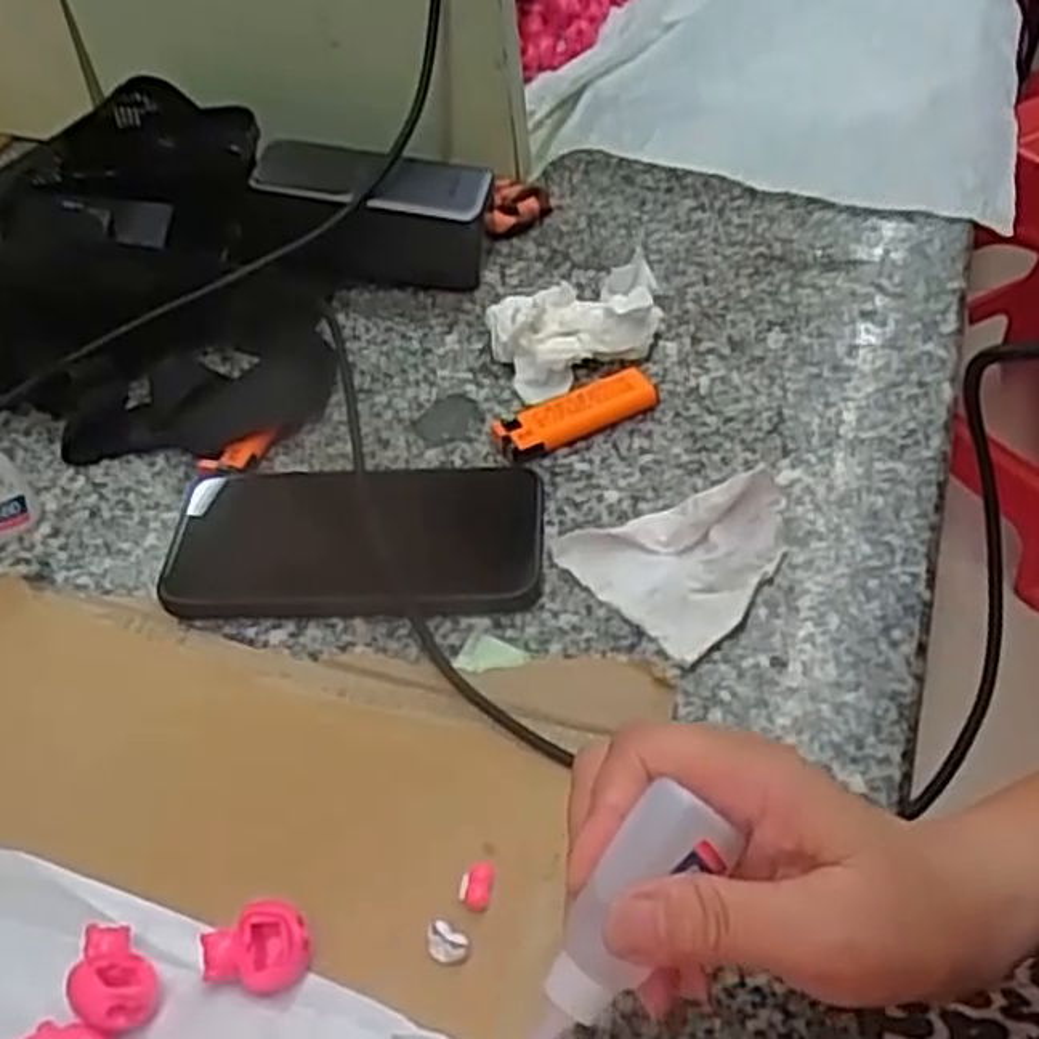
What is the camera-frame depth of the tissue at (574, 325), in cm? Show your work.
Opposite edges: (491, 351), (658, 287)
True size across the view ≈ 9.3 cm
Size in the image = sqrt((658 - 491)^2 + (351 - 287)^2) = 179 px
Focal length ≈ 1070 px
Distance from the camera = focal length * true size / size in the image = 1070 * 9.3 / 179 = 55.6 cm
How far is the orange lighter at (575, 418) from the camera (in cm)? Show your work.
Opposite edges: (498, 447), (654, 382)
True size across the view ≈ 8.2 cm
Size in the image = sqrt((654 - 498)^2 + (447 - 382)^2) = 169 px
Distance from the camera = focal length * true size / size in the image = 1070 * 8.2 / 169 = 51.9 cm
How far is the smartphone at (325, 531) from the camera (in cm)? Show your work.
Opposite edges: (169, 549), (543, 538)
True size across the view ≈ 16.4 cm
Size in the image = sqrt((543 - 169)^2 + (549 - 538)^2) = 374 px
Distance from the camera = focal length * true size / size in the image = 1070 * 16.4 / 374 = 46.9 cm
